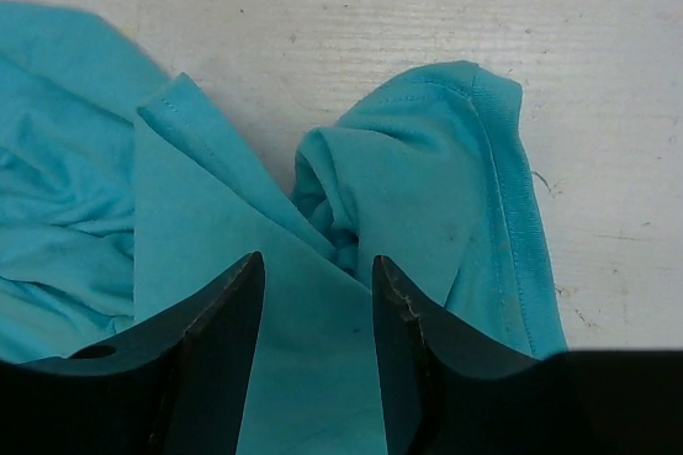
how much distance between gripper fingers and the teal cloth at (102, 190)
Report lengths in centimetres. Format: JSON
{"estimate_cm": 11.3}
